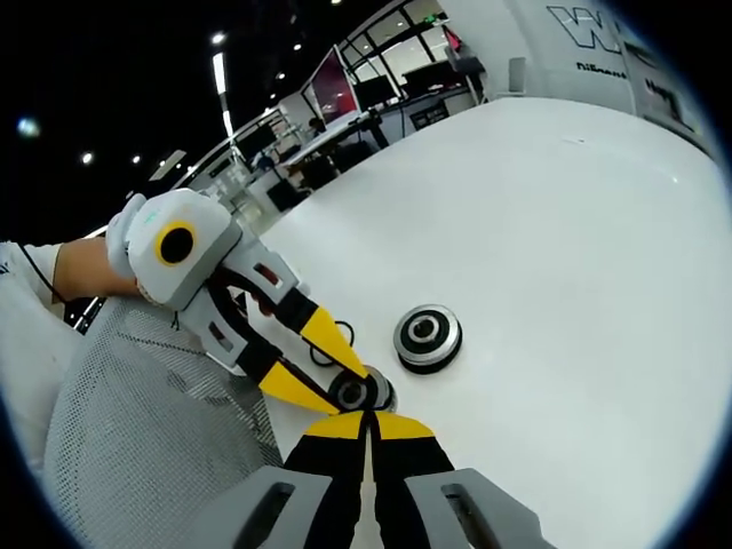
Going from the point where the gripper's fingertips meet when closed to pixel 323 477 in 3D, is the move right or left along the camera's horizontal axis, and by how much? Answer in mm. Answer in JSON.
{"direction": "left", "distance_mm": 17}

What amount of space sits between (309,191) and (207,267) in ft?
11.412

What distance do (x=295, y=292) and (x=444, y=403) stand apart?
11.2 centimetres

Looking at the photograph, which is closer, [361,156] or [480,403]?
[480,403]

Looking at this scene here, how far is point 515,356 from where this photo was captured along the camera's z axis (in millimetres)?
123

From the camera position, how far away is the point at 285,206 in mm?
3160

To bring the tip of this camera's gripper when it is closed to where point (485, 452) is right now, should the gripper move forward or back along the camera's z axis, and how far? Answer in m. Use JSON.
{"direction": "back", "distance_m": 0.030}

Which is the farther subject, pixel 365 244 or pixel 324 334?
pixel 365 244

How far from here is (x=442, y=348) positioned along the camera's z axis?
0.434 feet

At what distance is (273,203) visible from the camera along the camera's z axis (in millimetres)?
3084

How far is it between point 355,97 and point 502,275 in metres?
0.578

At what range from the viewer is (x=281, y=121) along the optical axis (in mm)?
3556

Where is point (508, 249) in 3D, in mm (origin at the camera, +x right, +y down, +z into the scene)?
(117, -34, 177)

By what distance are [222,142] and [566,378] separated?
5283 millimetres

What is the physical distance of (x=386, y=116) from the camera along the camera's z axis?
150.2 cm

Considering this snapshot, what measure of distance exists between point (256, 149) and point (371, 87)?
1.633m

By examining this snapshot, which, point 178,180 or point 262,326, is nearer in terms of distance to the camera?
point 262,326

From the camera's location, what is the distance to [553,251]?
0.154 metres

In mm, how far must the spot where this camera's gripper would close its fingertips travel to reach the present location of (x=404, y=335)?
45

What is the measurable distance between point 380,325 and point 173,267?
151mm

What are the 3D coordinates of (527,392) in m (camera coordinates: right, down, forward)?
(0.089, 0.057, 0.105)

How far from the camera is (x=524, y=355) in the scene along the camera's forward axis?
0.121 meters

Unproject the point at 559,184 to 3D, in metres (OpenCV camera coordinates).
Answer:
(0.223, -0.124, 0.196)

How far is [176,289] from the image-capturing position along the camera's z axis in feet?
0.347

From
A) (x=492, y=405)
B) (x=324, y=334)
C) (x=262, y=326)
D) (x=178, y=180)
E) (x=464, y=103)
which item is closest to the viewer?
(x=492, y=405)

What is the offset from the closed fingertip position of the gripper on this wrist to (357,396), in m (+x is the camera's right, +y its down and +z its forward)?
(-0.011, 0.001, 0.008)

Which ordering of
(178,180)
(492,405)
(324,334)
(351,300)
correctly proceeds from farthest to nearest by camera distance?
(178,180) → (351,300) → (324,334) → (492,405)
